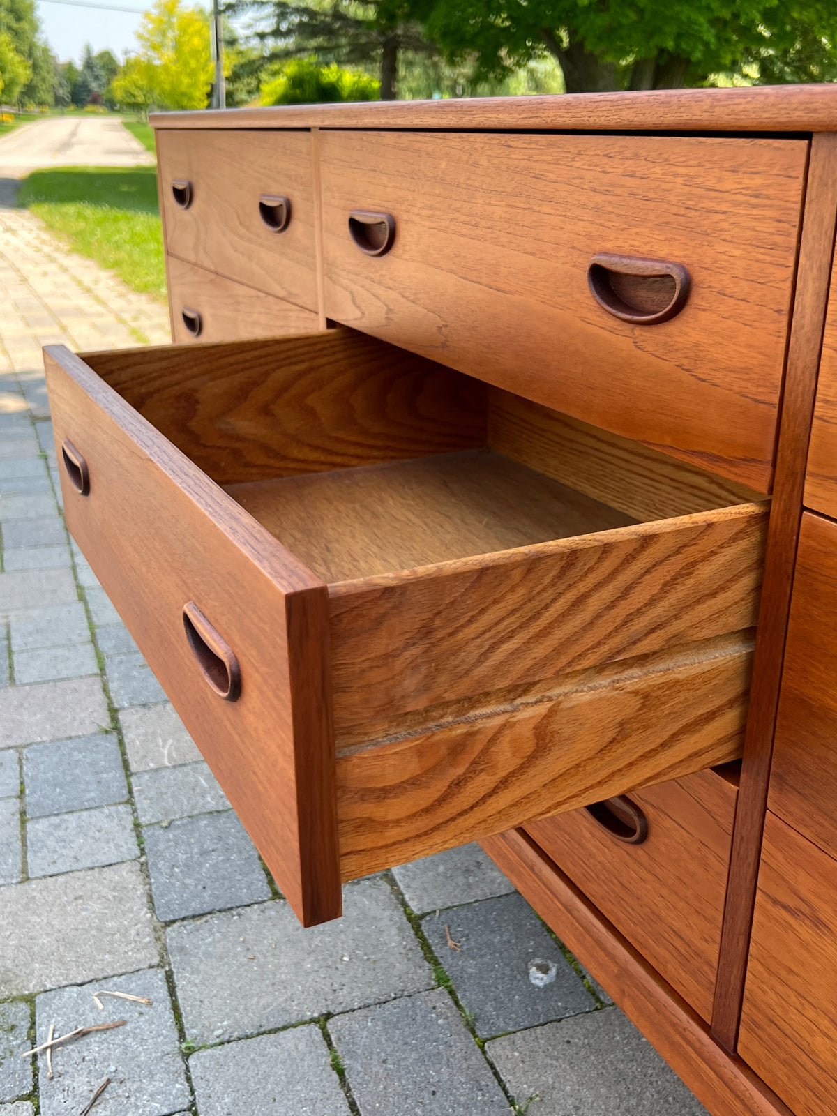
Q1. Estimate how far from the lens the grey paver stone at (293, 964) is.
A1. approximately 132 cm

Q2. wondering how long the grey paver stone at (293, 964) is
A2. approximately 20 cm

